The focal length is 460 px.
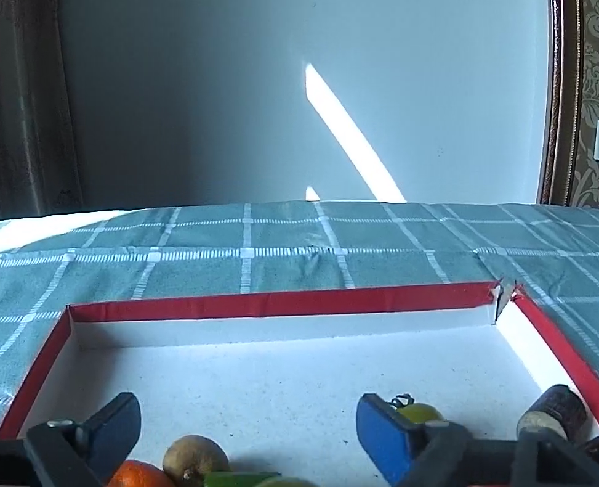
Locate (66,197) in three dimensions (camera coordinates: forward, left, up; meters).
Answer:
(1.193, 0.660, 0.144)

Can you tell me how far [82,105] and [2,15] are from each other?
35.7 cm

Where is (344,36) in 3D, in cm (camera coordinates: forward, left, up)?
(98.4, -11.2, 47.9)

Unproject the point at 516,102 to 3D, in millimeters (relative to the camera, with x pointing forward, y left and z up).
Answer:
(949, -508, 334)

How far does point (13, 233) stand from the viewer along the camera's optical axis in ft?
1.658

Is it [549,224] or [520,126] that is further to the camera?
[520,126]

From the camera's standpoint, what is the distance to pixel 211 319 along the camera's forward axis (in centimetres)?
29.7

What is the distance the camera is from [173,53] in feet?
3.477

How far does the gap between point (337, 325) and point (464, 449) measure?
0.736 ft

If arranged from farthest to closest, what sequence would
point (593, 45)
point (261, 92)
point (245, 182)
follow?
point (245, 182)
point (261, 92)
point (593, 45)

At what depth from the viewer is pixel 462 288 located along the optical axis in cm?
32.0

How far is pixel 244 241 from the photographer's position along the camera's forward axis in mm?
477

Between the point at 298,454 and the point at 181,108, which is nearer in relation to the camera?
the point at 298,454

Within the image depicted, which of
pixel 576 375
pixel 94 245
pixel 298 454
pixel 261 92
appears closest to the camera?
pixel 298 454

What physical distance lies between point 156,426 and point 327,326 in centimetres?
13.3

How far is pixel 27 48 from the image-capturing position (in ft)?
3.184

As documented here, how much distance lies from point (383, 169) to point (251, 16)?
48.3 centimetres

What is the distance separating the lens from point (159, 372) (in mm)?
270

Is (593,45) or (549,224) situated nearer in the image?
(549,224)

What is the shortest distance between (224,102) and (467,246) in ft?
2.604

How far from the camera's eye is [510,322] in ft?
1.025

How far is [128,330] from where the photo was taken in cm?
29.0

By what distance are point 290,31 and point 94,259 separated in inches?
31.34
